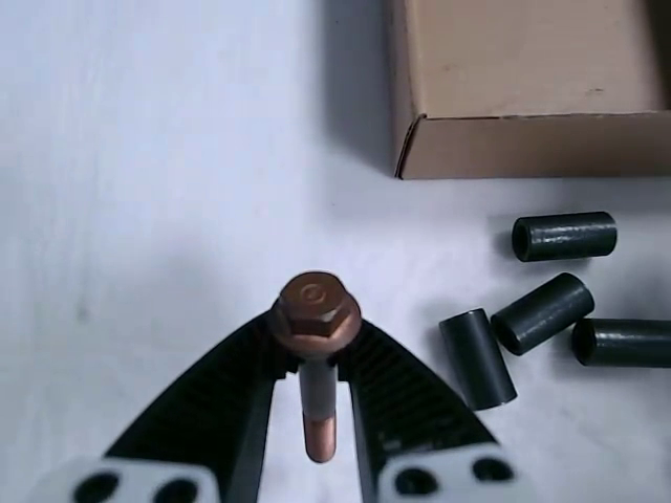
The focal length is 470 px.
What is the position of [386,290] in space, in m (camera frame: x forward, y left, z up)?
(0.193, -0.021, -0.016)

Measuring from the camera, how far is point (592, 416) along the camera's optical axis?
0.593ft

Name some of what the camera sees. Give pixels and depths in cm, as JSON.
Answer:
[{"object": "brown cardboard box", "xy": [524, 157], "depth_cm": 18.7}]

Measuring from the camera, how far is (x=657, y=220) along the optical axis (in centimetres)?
20.2

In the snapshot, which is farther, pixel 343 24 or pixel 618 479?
pixel 343 24

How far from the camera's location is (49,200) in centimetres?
20.5

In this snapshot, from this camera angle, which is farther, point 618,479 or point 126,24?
point 126,24

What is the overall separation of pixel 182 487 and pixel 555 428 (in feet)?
0.507

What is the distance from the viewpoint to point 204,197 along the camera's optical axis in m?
0.205

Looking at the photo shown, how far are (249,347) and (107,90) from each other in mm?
168

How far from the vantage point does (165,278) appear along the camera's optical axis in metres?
0.195

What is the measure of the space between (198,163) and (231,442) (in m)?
0.151

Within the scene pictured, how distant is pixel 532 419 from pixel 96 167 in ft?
0.682

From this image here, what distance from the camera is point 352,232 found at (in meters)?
0.200

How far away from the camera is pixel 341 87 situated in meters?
0.220

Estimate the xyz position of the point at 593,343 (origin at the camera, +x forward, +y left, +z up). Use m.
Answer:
(0.173, -0.094, -0.034)

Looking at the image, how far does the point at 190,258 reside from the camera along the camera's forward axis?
19.7 centimetres

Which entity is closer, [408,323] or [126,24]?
[408,323]
